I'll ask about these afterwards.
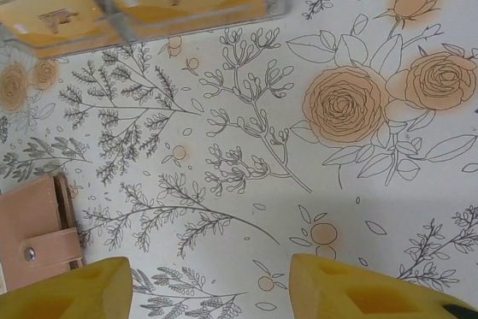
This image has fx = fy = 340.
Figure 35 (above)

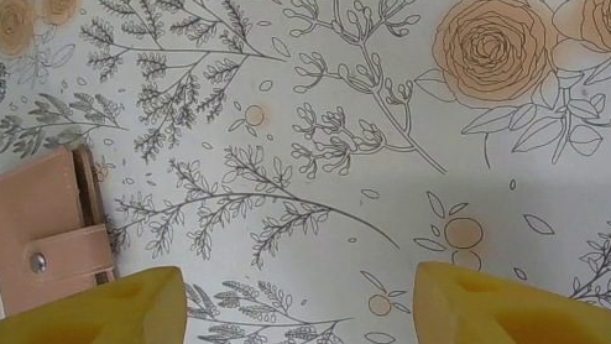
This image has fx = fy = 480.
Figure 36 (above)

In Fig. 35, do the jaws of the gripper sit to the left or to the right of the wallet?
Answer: right
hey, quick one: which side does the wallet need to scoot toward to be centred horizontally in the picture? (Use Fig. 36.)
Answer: right
